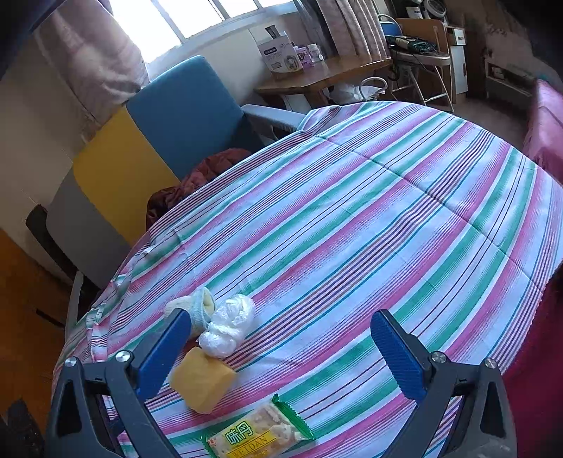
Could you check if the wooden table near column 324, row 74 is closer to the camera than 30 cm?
No.
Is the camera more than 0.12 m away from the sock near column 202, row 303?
Yes.
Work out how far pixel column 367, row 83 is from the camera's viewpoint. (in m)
0.684 m.
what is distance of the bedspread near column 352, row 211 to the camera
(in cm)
26.3 cm.
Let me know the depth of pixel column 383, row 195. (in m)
0.258 m.
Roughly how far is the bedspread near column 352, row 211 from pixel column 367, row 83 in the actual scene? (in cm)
83.3 cm.
